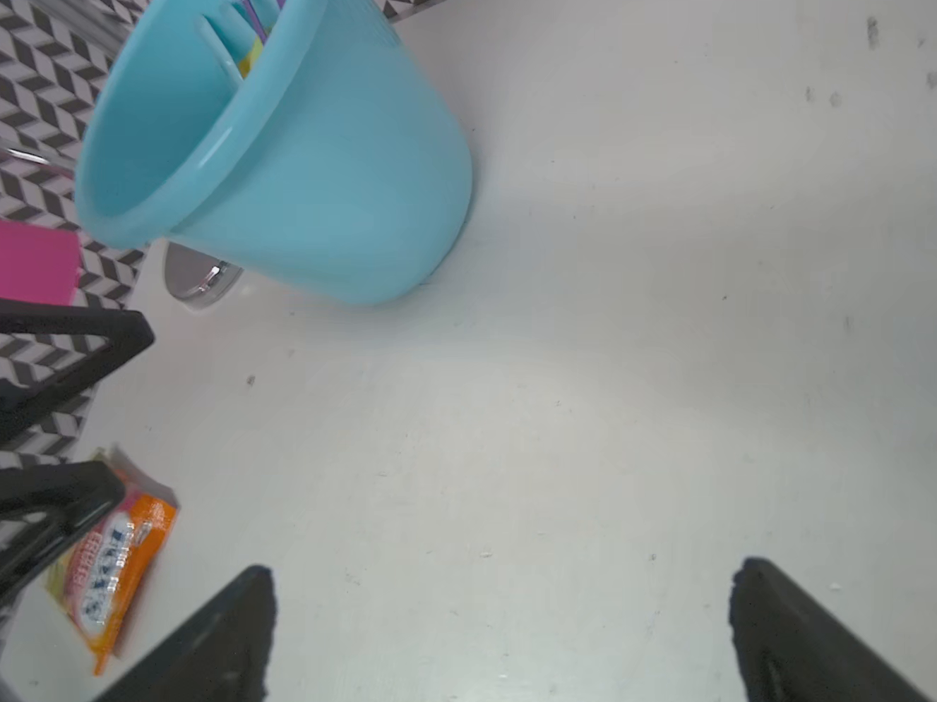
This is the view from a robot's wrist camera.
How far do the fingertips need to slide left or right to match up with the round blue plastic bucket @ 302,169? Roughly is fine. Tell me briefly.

About 9 centimeters left.

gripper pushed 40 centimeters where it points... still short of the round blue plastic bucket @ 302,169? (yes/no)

No

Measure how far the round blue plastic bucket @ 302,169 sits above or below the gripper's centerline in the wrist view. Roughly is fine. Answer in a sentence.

Shift 4 centimeters up to line up.

